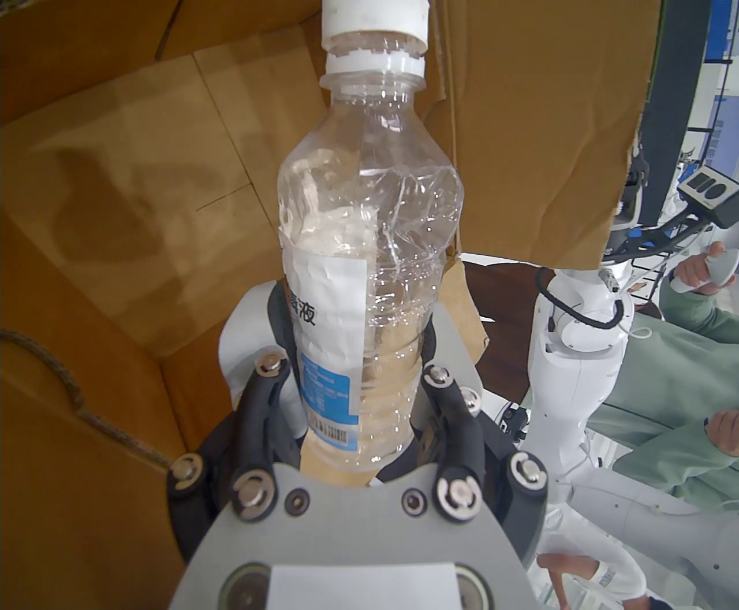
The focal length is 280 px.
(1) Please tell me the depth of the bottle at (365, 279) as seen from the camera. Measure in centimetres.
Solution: Around 8.4 centimetres
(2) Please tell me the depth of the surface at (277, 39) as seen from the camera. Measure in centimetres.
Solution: Around 24.4 centimetres
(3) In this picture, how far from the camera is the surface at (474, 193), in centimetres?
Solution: Around 24.3 centimetres
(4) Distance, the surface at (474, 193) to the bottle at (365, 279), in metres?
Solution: Around 0.211 metres
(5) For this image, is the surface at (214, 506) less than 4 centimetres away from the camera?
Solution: No
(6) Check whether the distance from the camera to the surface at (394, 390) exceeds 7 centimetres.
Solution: Yes
